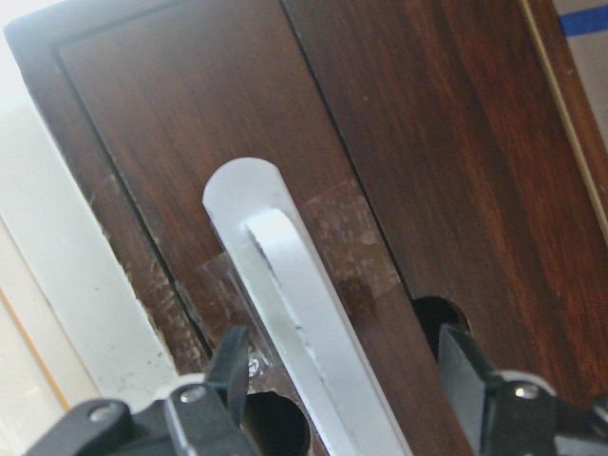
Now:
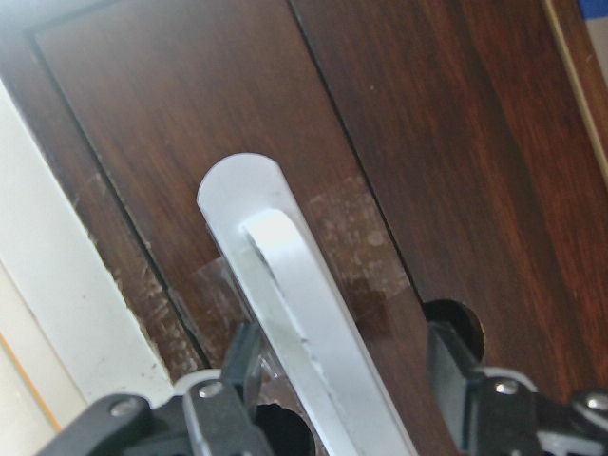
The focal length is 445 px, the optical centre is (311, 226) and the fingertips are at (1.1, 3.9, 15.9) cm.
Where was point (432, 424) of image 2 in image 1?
[421, 414]
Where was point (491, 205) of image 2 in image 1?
[477, 208]
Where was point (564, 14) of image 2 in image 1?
[546, 31]
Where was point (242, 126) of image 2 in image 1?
[245, 133]
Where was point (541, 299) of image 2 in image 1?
[525, 298]
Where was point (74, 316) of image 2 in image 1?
[87, 307]
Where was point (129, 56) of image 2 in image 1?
[143, 68]
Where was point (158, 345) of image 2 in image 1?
[164, 334]
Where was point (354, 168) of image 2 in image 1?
[349, 172]
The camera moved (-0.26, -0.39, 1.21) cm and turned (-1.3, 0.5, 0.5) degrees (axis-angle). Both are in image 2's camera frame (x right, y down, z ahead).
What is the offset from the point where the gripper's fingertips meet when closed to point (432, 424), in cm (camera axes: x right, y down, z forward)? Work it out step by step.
Same point in image 1: (421, 414)
Lens distortion: small
With the camera's turn undone = (421, 414) rotated by (1.3, -0.5, -0.5) degrees = (417, 401)
Parallax in y = 401 - 424 = -23 px
Pixels from centre = 401 - 226 = 175 px
Depth = (focal length * move down - pixels from centre * move ahead) / parallax = (445 * (-0.39) - 175 * 1.21) / (-23) = (-173.55 - 211.75) / (-23) = -385.3 / (-23) = 16.8 cm
Right of the camera = (x - centre x) * depth / focal length = (432 - 311) * 16.8 / 445 = 4.6 cm
Down from the camera = (y - centre y) * depth / focal length = (424 - 226) * 16.8 / 445 = 7.5 cm
From the fingertips = (right, down, depth) - fingertips = (4.6, 7.5, 16.8) - (1.1, 3.9, 15.9) = (3.5, 3.6, 0.9) cm
Between the fingers? no
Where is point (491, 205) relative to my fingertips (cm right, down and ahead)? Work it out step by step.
Same point in image 1: (477, 208)
Lens distortion: small
With the camera's turn undone = (477, 208) rotated by (1.3, -0.5, -0.5) degrees = (473, 197)
Parallax in x = 473 - 491 = -18 px
Pixels from centre = 473 - 311 = 162 px
Depth = (focal length * move right - pixels from centre * move ahead) / parallax = (445 * (-0.26) - 162 * 1.21) / (-18) = (-115.7 - 196.02) / (-18) = -311.72 / (-18) = 17.3 cm
Right of the camera = (x - centre x) * depth / focal length = (491 - 311) * 17.3 / 445 = 7.0 cm
Down from the camera = (y - centre y) * depth / focal length = (205 - 226) * 17.3 / 445 = -0.8 cm
From the fingertips = (right, down, depth) - fingertips = (7.0, -0.8, 17.3) - (1.1, 3.9, 15.9) = (5.9, -4.7, 1.4) cm
Between the fingers? no
